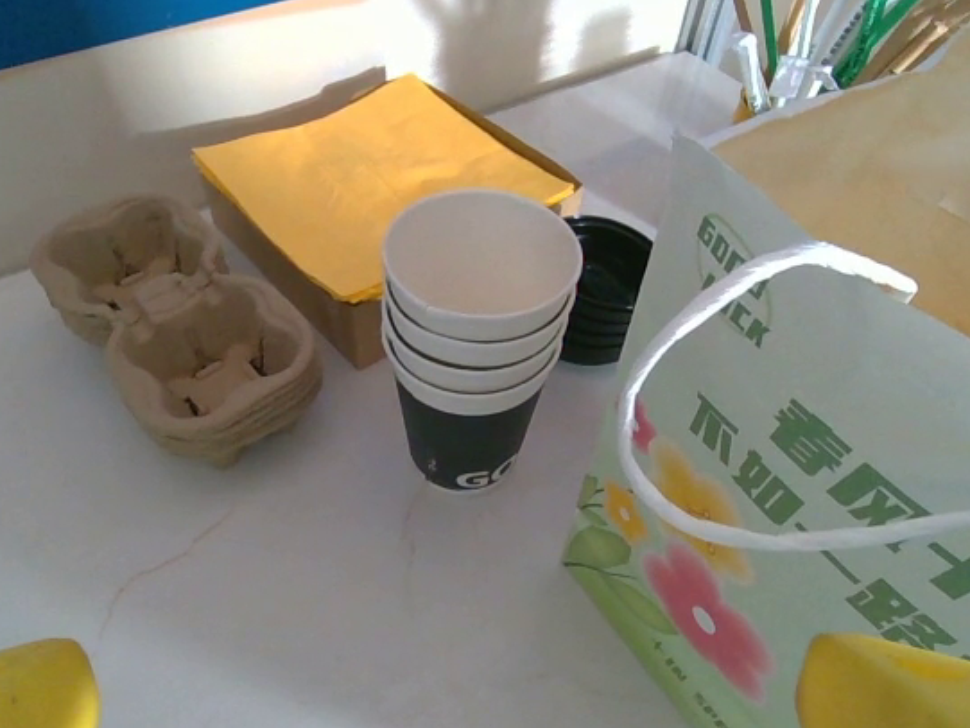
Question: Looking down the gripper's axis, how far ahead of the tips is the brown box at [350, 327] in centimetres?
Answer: 35 centimetres.

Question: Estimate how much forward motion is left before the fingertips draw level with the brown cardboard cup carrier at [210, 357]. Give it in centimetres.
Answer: 34 centimetres.

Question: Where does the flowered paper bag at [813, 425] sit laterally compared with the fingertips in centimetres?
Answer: Right by 10 centimetres.

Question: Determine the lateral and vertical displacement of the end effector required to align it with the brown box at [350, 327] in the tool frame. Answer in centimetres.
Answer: Left by 6 centimetres / down by 7 centimetres.

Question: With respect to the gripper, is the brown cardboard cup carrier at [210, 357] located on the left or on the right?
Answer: Left.

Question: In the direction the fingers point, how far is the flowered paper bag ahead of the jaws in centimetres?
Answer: 9 centimetres.

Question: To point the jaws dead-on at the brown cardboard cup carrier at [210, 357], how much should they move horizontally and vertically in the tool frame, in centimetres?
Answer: Left by 14 centimetres / down by 9 centimetres.

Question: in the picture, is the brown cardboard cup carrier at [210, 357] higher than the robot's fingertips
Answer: Yes.

